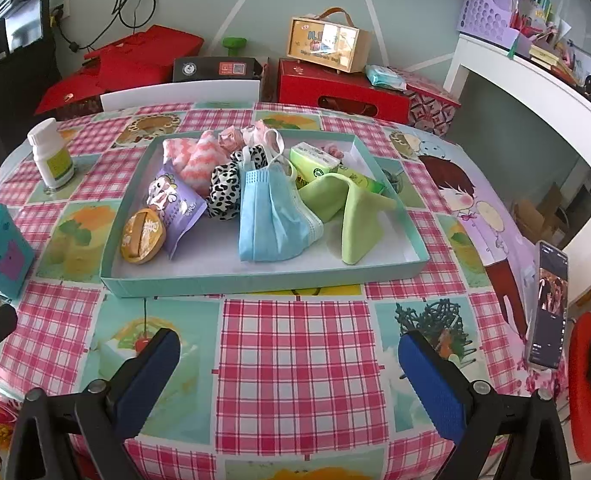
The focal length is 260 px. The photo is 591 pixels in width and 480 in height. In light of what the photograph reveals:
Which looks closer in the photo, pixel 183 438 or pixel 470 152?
pixel 183 438

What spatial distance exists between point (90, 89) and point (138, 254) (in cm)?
62.7

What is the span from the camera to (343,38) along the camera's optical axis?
1.685 ft

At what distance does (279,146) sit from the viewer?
25.4 centimetres

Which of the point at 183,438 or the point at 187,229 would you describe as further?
the point at 187,229

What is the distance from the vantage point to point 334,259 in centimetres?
24.5

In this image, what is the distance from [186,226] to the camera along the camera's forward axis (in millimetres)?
214

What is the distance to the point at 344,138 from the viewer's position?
36.6 centimetres

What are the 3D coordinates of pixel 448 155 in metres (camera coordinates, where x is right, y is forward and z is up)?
(0.301, 0.437, 0.169)

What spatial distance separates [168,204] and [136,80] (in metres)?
0.476

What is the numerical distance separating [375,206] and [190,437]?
235mm

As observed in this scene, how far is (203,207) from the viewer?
0.684ft

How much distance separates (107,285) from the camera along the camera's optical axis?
0.173m

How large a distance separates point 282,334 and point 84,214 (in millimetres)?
275

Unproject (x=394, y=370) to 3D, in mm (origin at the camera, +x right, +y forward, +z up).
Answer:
(81, 182, -103)

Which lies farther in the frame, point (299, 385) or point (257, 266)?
point (257, 266)

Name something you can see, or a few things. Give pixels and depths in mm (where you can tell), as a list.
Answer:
- round gold packet (140, 240): 205 mm
- purple snack packet (173, 204): 221 mm
- leopard-print scrunchie (224, 192): 217 mm
- phone (547, 309)
- green cloth (350, 212): 210 mm
- blue face mask (271, 216): 222 mm

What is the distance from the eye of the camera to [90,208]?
25.2 cm
